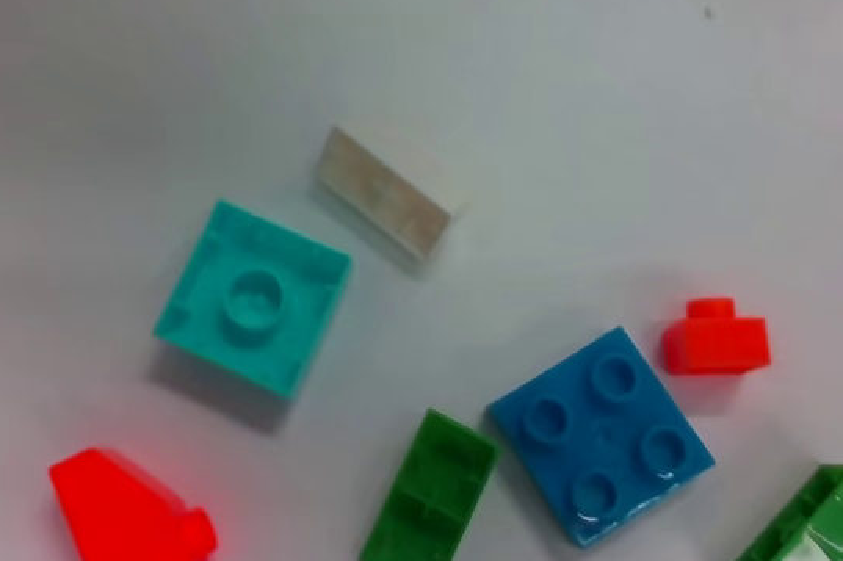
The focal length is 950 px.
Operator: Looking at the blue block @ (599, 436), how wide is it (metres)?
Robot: 0.031 metres
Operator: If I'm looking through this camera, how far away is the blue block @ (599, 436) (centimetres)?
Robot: 18.4 centimetres
